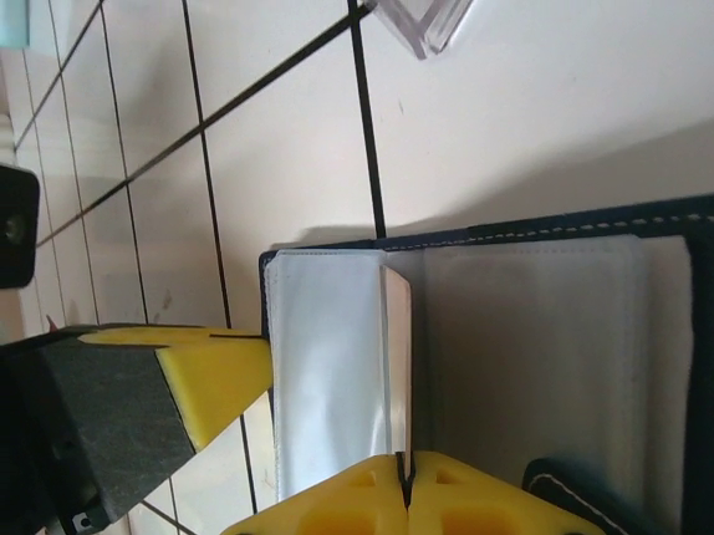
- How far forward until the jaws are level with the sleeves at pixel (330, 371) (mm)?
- 51 mm
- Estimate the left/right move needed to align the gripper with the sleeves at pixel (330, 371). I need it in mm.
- Left by 22 mm
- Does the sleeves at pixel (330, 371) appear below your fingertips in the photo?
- No
